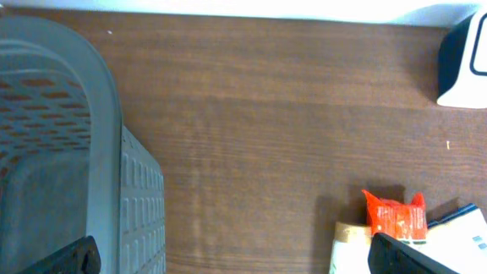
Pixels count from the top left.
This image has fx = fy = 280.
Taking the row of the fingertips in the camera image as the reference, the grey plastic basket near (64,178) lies above it.
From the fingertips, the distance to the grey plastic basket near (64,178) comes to 43.1 centimetres.
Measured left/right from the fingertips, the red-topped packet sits 22.4 centimetres to the right.
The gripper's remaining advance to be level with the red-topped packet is 22.8 centimetres.
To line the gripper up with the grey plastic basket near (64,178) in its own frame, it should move 27.1 centimetres to the left and 15.3 centimetres down.
